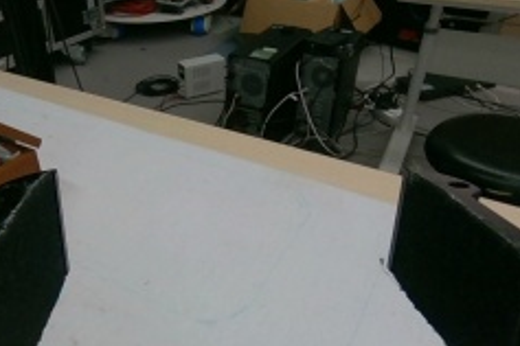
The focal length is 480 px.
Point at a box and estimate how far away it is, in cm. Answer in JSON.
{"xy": [288, 1], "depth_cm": 237.2}
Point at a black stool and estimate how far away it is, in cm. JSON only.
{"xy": [518, 156], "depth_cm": 90.7}
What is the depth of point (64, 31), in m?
2.406
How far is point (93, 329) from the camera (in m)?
0.325
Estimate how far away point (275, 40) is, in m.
1.715
